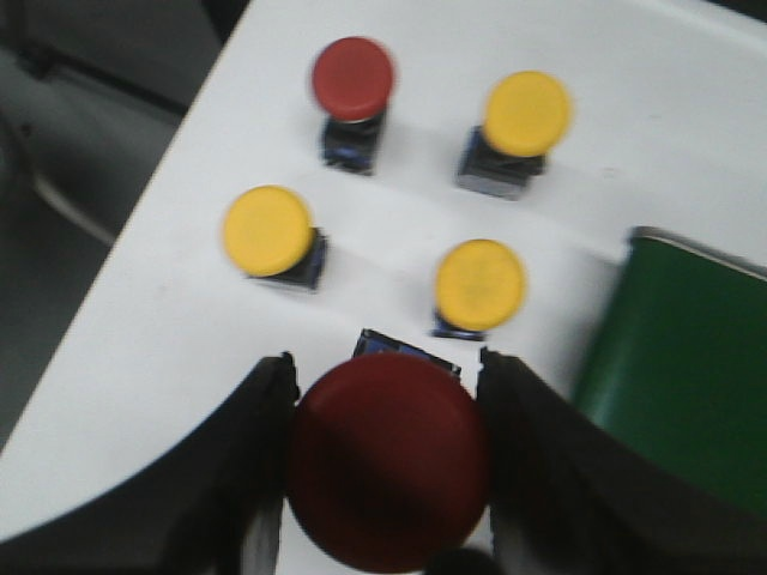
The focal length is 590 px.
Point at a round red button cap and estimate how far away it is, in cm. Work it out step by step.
Position in the image: (352, 74)
Edge pixels: (352, 37), (352, 120)
Span in the image = 120 - 37 = 83 px
Physical span: about 3.7 cm
Depth = focal length * physical span / span in the image = 590 * 3.7 / 83 = 26.3 cm
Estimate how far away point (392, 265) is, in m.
0.32
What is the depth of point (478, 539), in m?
0.29
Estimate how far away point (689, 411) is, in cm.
23.4
